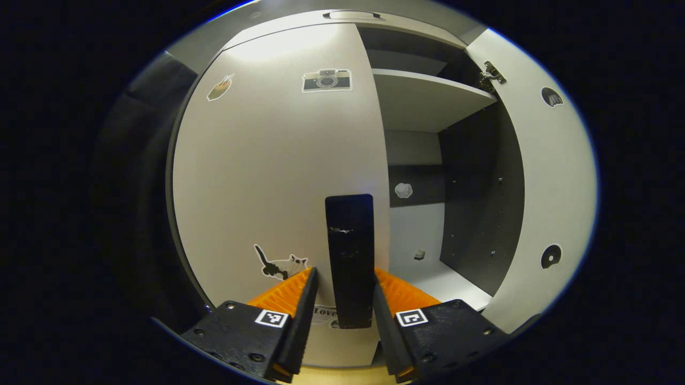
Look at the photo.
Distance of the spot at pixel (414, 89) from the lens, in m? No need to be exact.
Depth: 0.21 m.

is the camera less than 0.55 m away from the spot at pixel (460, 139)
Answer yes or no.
Yes.

